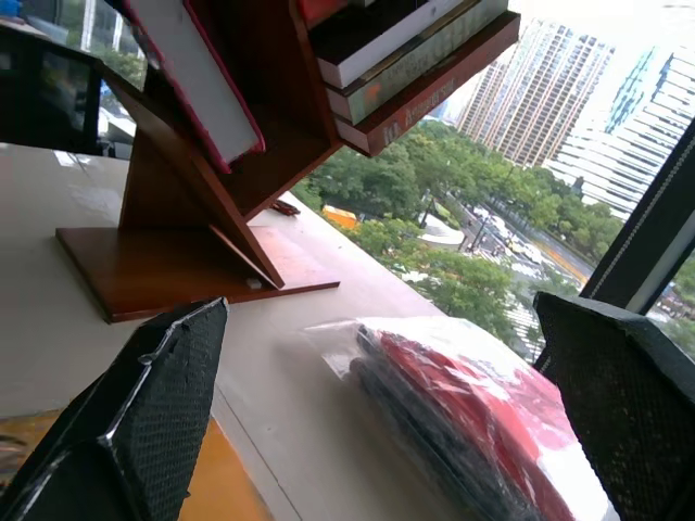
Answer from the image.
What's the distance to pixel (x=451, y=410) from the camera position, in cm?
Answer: 28.6 centimetres.
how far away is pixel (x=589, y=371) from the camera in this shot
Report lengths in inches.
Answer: Around 3.1 inches.
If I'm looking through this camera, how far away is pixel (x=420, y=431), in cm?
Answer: 30.5 centimetres or so.
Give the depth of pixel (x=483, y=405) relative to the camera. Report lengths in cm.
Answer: Looks like 28.9 centimetres.
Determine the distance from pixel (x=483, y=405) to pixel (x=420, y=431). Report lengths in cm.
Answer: Roughly 4.9 centimetres.
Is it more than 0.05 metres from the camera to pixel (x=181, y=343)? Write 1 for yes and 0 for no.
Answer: 1
